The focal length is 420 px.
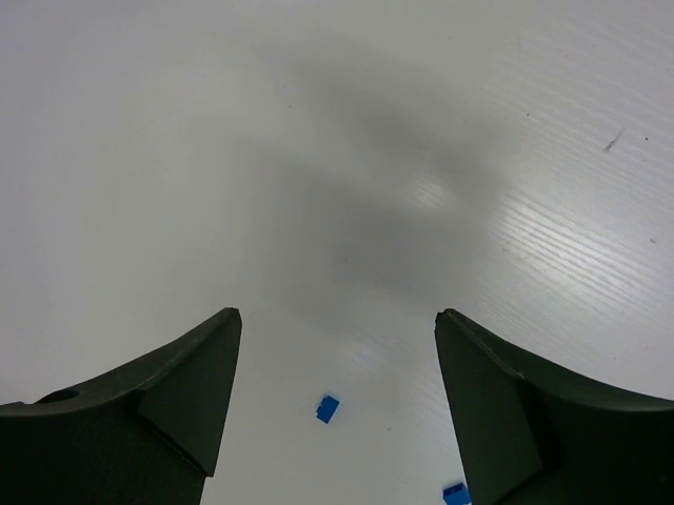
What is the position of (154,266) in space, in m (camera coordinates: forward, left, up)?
(0.310, 0.143, -0.007)

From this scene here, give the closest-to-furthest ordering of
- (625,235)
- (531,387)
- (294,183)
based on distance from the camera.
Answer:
(531,387) < (625,235) < (294,183)

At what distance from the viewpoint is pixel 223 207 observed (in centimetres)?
28.6

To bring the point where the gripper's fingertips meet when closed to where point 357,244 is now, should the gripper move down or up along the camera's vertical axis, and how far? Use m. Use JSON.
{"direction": "up", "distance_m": 0.030}

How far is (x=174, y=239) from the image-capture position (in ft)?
0.988

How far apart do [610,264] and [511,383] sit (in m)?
0.188

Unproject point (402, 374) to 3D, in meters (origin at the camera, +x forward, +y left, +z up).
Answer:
(0.275, -0.039, -0.077)

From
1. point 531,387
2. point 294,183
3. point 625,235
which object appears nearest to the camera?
point 531,387

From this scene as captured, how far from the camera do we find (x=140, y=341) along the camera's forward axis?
326 millimetres

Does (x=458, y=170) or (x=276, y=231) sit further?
(x=276, y=231)

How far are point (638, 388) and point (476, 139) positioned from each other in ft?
0.568

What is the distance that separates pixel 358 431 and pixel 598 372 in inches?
6.23

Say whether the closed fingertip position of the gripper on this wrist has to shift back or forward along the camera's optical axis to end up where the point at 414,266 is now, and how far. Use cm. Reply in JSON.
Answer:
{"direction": "forward", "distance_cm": 11.1}

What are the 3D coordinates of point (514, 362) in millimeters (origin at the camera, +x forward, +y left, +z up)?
(93, -38, -24)

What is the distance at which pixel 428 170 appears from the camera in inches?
9.75

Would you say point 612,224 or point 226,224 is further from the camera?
point 226,224

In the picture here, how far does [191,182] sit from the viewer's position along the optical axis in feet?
0.949

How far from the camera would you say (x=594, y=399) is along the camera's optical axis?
6.7 cm

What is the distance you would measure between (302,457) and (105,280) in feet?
0.672

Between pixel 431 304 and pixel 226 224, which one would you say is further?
pixel 226 224

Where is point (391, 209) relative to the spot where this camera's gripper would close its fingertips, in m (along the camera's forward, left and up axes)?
(0.108, -0.032, 0.051)

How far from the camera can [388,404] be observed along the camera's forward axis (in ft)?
0.923

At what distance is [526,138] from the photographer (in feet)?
0.757

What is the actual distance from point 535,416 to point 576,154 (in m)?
0.197

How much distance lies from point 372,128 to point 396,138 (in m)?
0.016

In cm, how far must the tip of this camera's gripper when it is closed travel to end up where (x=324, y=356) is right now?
14.6

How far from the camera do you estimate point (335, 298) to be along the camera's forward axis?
0.910 feet
